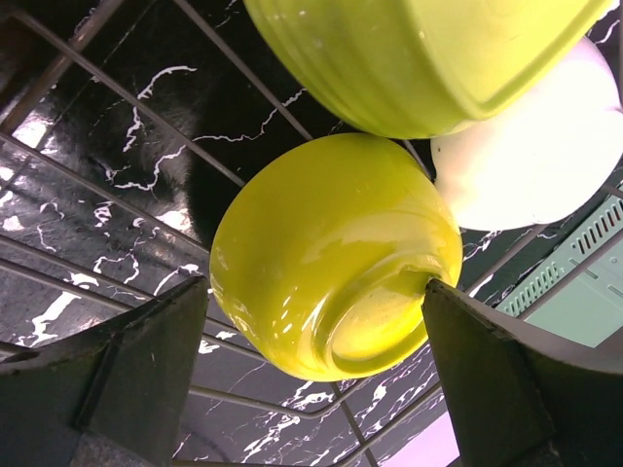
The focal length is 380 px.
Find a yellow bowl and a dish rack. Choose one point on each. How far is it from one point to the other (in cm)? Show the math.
Yellow bowl: at (329, 247), depth ≈ 12.5 cm
Dish rack: at (70, 49), depth ≈ 11.7 cm
Offset in the image plane ≈ 10.2 cm
Depth offset = 12.5 - 11.7 = 0.8 cm
Straight-line distance = √(offset in the image plane² + depth offset²) = √(10.2² + 0.8²) = 10.2 cm
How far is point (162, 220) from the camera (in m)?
0.17
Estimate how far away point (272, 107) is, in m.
0.16
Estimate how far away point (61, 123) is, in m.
0.13
